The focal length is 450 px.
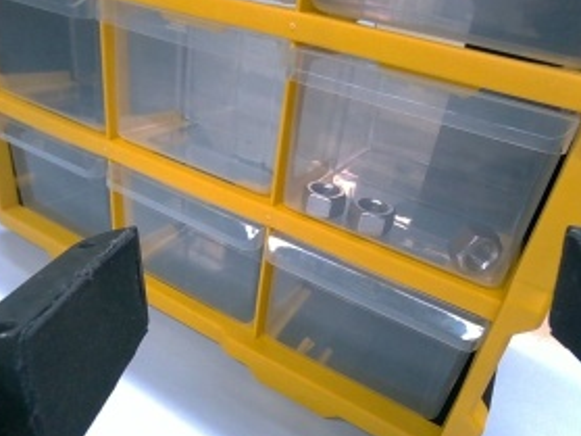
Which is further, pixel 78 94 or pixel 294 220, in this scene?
pixel 78 94

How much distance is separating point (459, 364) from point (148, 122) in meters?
0.217

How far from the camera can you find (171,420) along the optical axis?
0.257 m

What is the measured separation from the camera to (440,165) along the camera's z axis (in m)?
0.190

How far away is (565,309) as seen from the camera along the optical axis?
0.274 ft

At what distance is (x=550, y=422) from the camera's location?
0.935ft

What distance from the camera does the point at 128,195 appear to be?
0.931ft

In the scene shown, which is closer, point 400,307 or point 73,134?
point 400,307

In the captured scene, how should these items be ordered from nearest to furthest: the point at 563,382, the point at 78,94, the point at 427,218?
the point at 427,218 → the point at 78,94 → the point at 563,382

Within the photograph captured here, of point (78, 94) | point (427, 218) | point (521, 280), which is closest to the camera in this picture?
point (521, 280)

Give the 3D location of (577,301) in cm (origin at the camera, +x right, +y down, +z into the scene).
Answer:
(5.3, 1.5, 8.0)

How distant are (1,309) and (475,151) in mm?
167

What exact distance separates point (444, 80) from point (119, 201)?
8.82 inches

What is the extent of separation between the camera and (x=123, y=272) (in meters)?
0.089

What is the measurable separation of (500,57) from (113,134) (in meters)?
0.223

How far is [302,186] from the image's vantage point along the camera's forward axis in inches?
9.02

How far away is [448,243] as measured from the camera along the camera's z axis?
200 millimetres

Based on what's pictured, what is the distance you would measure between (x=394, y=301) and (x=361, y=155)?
0.071 meters

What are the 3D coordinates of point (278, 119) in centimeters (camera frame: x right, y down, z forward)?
(-0.6, -4.8, 22.4)

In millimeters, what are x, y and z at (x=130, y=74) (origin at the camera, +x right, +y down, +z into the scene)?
(-92, -83, 263)

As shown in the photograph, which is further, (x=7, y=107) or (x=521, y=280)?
(x=7, y=107)

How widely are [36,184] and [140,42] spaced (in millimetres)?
176

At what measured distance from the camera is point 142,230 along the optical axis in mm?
317
